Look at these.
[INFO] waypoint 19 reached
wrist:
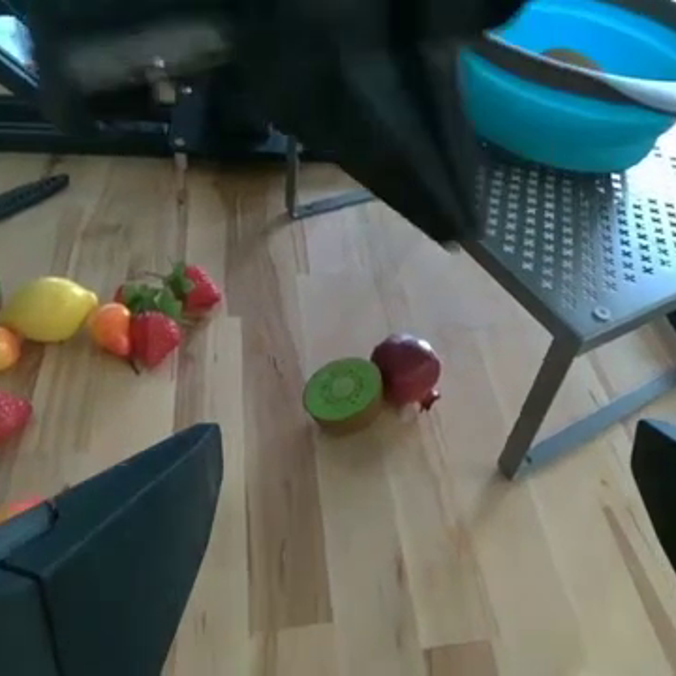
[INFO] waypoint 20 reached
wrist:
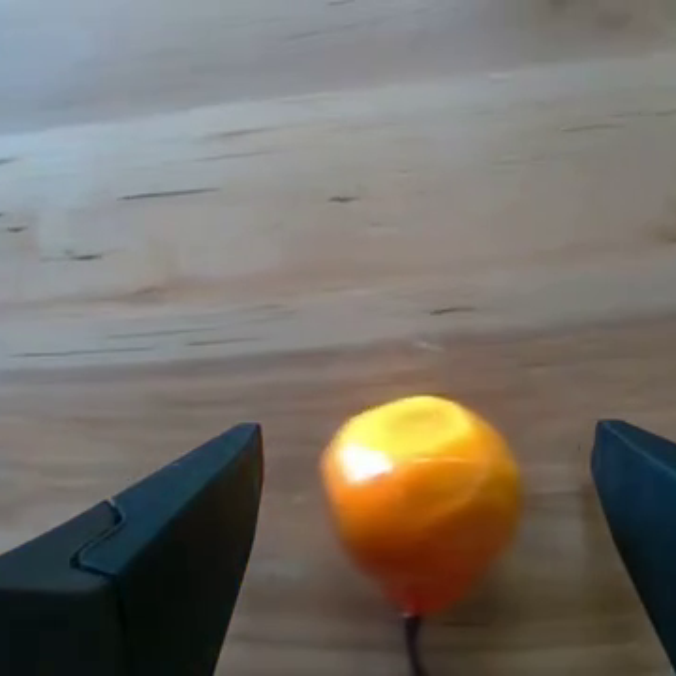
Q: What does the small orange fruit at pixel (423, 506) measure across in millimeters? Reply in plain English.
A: The physical width of the small orange fruit at pixel (423, 506) comes out to 30 millimetres.
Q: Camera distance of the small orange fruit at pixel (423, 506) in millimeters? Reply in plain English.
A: The z-distance from the camera to the small orange fruit at pixel (423, 506) is 91 millimetres.
